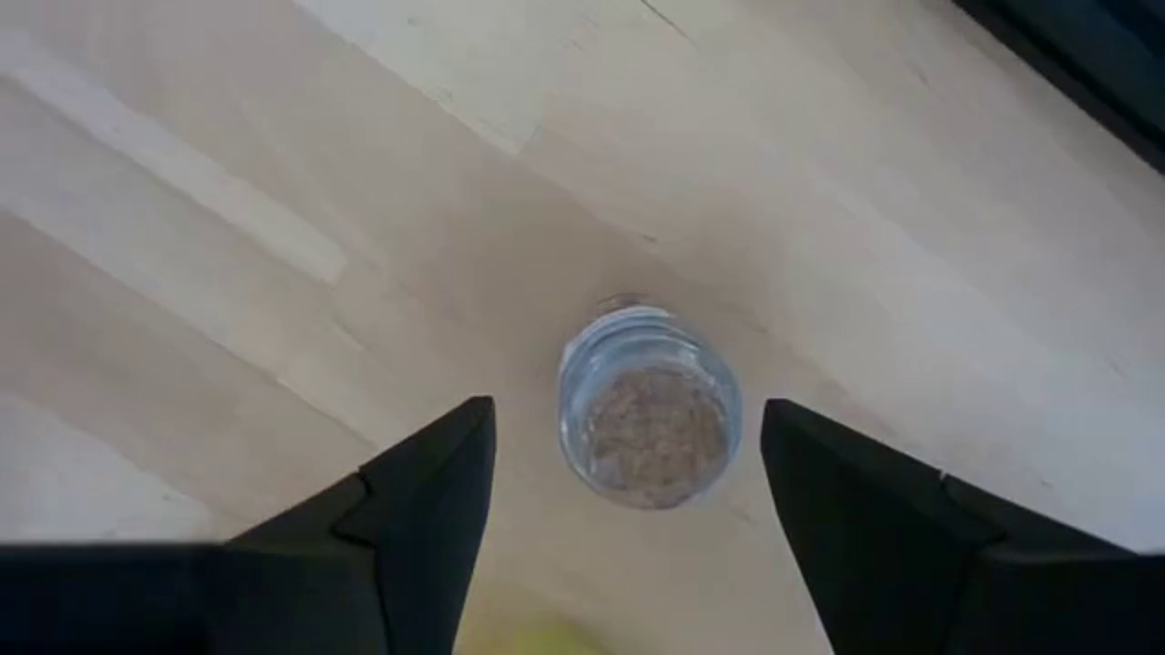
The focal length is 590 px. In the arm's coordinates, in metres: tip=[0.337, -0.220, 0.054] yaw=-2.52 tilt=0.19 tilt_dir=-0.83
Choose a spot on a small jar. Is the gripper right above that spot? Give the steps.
Small jar: pixel (648, 393)
Going straight down, the gripper lands at: (632, 406)
Error right in the image ≈ 0.003 m
Error up in the image ≈ 0.003 m
Image right, in the arm's axes = (cos(yaw), sin(yaw)) = (cos(-2.52), sin(-2.52)) = (-0.813, -0.582)
Image up, in the arm's axes = (-sin(yaw), cos(yaw)) = (0.582, -0.813)
Move = error right × image right + error up × image up = 0.003 × (-0.813, -0.582) + 0.003 × (0.582, -0.813) = (-0.001, -0.004) m
New position = tip + move = (0.337, -0.220) + (-0.001, -0.004) = (0.336, -0.224) m
Distance to move = √((-0.001)² + (-0.004)²) = 0.004 m
Lined up (within 0.02 m)? 0.004 < 0.02, so yes
